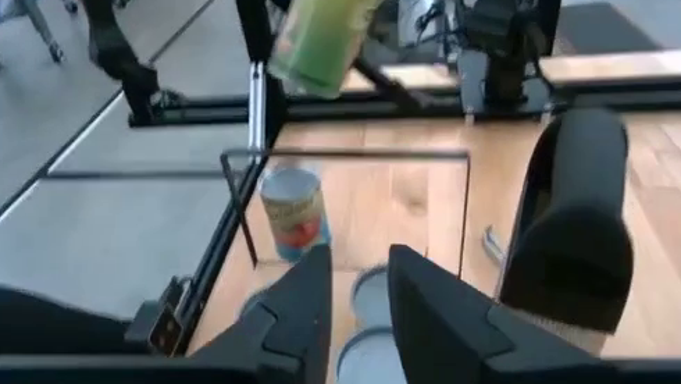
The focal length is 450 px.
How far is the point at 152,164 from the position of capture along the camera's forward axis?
2.12 m

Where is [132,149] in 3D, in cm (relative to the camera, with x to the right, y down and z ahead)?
(-107.4, -21.9, 226.2)

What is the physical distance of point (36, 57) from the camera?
130.03 inches

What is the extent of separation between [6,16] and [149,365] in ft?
11.15

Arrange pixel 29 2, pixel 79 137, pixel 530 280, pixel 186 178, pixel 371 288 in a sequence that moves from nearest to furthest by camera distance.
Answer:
pixel 530 280, pixel 371 288, pixel 186 178, pixel 79 137, pixel 29 2

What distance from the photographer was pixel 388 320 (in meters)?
0.33

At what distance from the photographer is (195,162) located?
2.10m

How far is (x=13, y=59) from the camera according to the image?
131.09 inches

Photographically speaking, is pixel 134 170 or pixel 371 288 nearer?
pixel 371 288

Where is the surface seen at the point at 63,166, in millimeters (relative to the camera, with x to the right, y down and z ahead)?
(-1423, -132, 2224)

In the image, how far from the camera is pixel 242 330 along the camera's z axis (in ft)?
0.21

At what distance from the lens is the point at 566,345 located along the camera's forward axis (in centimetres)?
6.3

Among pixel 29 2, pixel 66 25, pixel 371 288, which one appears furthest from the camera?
pixel 66 25

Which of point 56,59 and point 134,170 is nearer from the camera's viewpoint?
point 134,170

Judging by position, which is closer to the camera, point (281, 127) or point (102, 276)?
point (281, 127)

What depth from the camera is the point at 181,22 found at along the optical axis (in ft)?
11.26

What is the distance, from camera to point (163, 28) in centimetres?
336.1

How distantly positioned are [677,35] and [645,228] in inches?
115.01

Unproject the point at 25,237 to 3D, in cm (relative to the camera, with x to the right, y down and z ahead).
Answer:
(-133.4, 19.1, 182.4)

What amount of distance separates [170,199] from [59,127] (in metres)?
1.07

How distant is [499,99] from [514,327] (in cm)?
68.2

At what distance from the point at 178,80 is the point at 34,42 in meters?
1.83

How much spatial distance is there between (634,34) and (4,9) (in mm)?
3802
